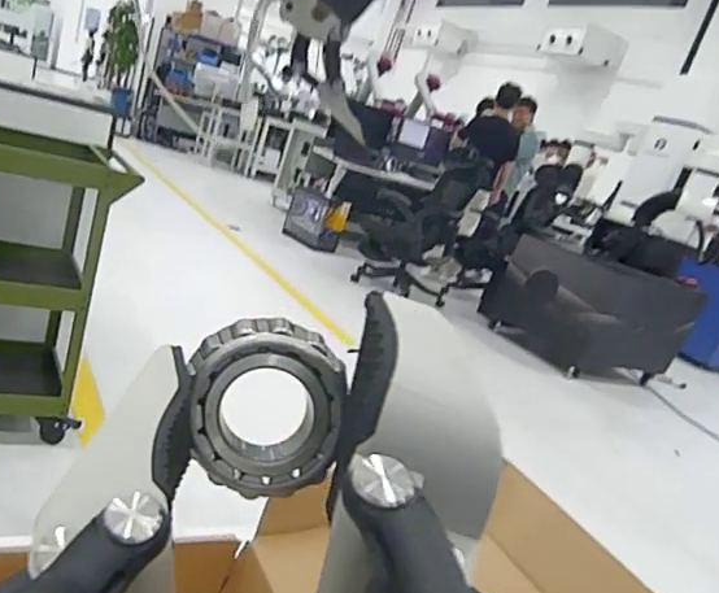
Taking depth into account, what's the distance between point (364, 280) and point (654, 405) (feet)? Tell me briefly. The Euclidean distance from point (364, 280) to point (654, 405) measures 5.9 ft.
Can you tell how much farther the camera is from point (683, 99) than from point (528, 248) (feet)? Tell me briefly. Seen from the camera, point (683, 99) lies further off than point (528, 248) by about 6.6 ft.
So how far away from us is point (364, 280) in this picture (feet)? Tell me briefly. Seen from the camera, point (364, 280) lies at a depth of 13.5 ft.
Find the depth of point (225, 103). Report lengths in feet. Tell me briefly. Point (225, 103) has a depth from the camera of 19.4 ft.
What's the distance from my viewpoint to point (654, 405) (feet)? Tell me briefly. Point (654, 405) has a depth from the camera of 12.0 ft.
What's the camera depth reading for point (262, 474) (feet)? Tell me briefly. Along the camera's viewing axis, point (262, 474) is 0.4 ft out.
